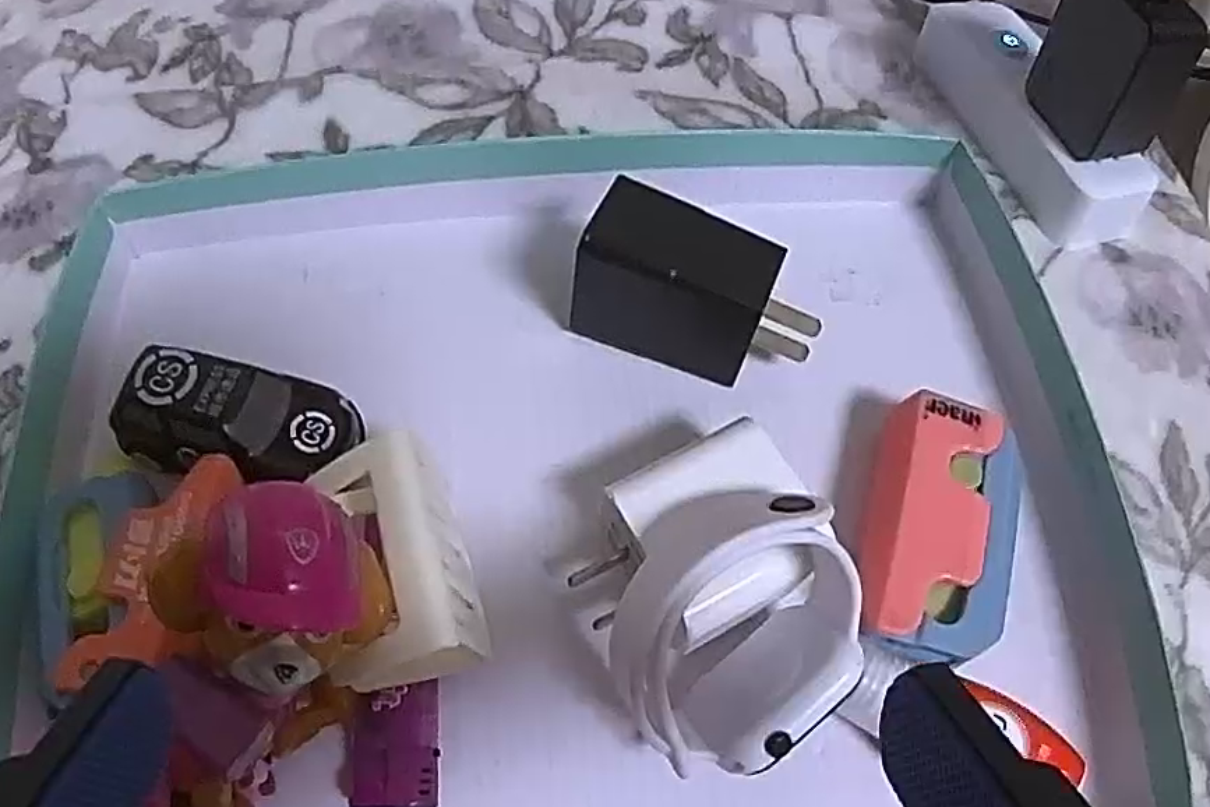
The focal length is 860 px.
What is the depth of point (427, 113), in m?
0.298
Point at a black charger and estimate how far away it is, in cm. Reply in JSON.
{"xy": [1114, 59], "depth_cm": 20.8}
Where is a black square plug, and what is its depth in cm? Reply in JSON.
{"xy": [676, 281], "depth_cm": 20.7}
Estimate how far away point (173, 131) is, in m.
0.303
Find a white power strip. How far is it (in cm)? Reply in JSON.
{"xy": [1022, 150], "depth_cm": 26.3}
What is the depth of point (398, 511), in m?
0.176
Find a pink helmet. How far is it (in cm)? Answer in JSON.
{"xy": [267, 601], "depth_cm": 14.1}
